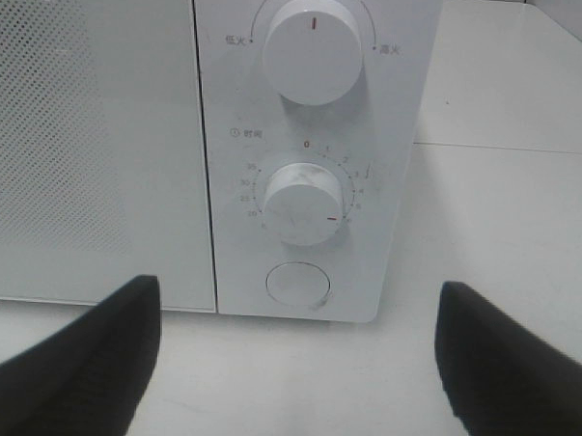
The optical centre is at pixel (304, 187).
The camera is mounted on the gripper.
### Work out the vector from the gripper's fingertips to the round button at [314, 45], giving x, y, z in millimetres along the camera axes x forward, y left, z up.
53, -3, 82

